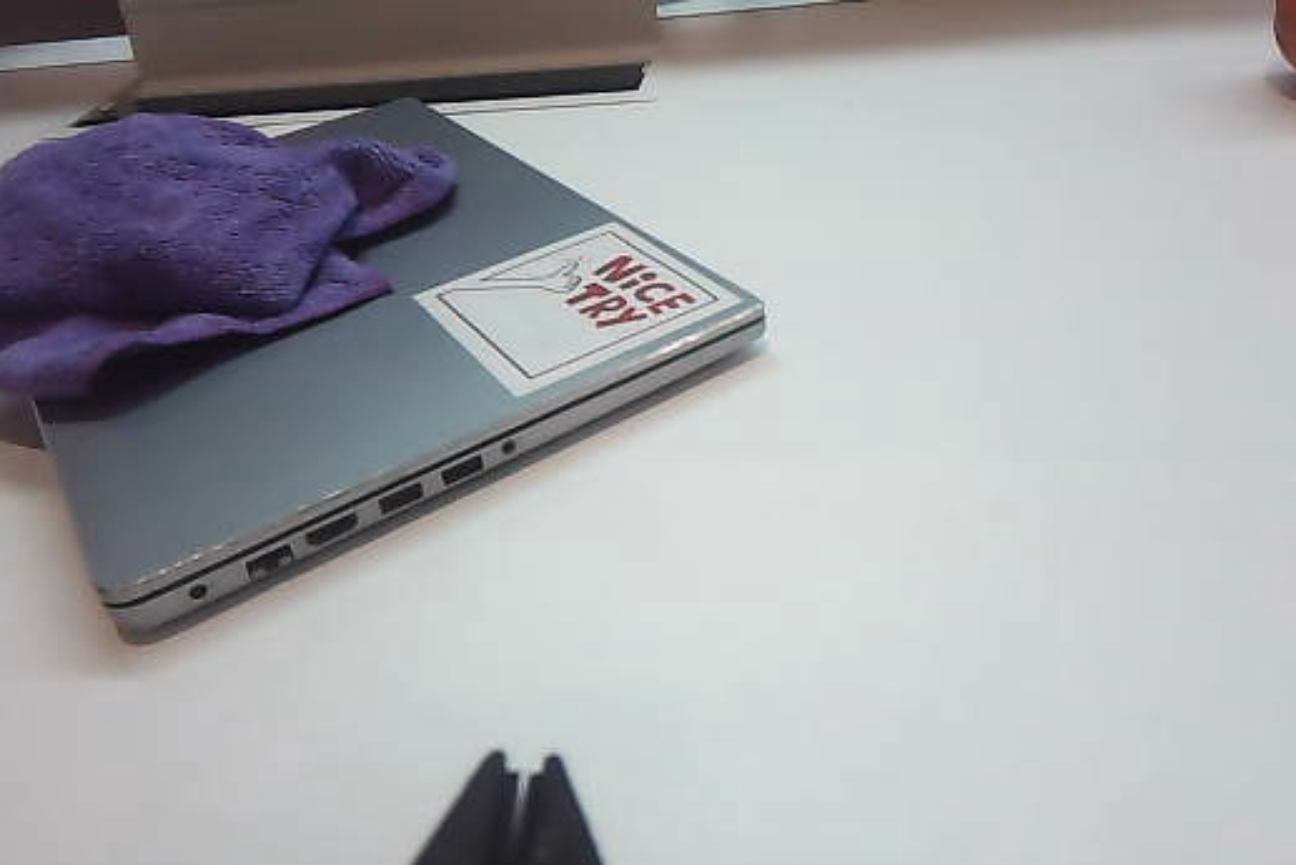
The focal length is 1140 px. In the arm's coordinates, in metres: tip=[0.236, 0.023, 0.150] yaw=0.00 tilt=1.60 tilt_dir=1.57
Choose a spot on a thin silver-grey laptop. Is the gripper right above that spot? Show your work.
Thin silver-grey laptop: pixel (537, 312)
Where the gripper would land: below the picture
Offset right in the picture ≈ -0.045 m
Offset up in the picture ≈ 0.303 m
Picture right, in the arm's axes = (cos(yaw), sin(yaw)) = (cos(0.00), sin(0.00)) = (1.000, 0.000)
Picture up, in the arm's axes = (-sin(yaw), cos(yaw)) = (0.000, 1.000)
Move = offset right × picture right + offset up × picture up = -0.045 × (1.000, 0.000) + 0.303 × (0.000, 1.000) = (-0.045, 0.303) m
Target = tip + move = (0.236, 0.023) + (-0.045, 0.303) = (0.191, 0.326) m
Length of the move = √((-0.045)² + 0.303²) = 0.306 m
Lined up (within 0.02 m)? 0.306 ≥ 0.02, so no
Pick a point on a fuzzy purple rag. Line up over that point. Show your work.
Fuzzy purple rag: pixel (136, 234)
Where the gripper would land: below the picture
Offset right in the picture ≈ -0.188 m
Offset up in the picture ≈ 0.317 m
Picture right, in the arm's axes = (cos(yaw), sin(yaw)) = (cos(0.00), sin(0.00)) = (1.000, 0.000)
Picture up, in the arm's axes = (-sin(yaw), cos(yaw)) = (0.000, 1.000)
Move = offset right × picture right + offset up × picture up = -0.188 × (1.000, 0.000) + 0.317 × (0.000, 1.000) = (-0.188, 0.317) m
Target = tip + move = (0.236, 0.023) + (-0.188, 0.317) = (0.048, 0.340) m
Length of the move = √((-0.188)² + 0.317²) = 0.369 m
Already lined up (within 0.02 m)? 0.369 ≥ 0.02, so no
